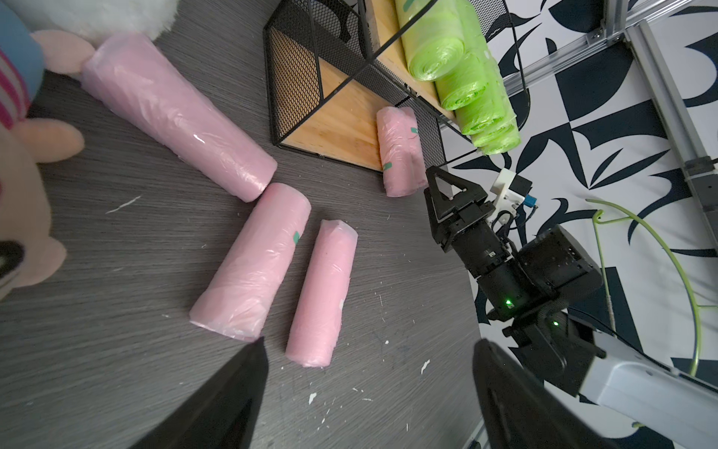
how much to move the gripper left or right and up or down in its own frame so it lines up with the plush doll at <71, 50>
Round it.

7 in left, then 4 in up

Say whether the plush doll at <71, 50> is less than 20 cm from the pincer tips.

no

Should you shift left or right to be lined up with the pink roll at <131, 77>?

left

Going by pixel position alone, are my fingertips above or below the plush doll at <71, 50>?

below

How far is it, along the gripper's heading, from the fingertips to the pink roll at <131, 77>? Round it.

5 in

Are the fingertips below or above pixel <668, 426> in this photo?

above

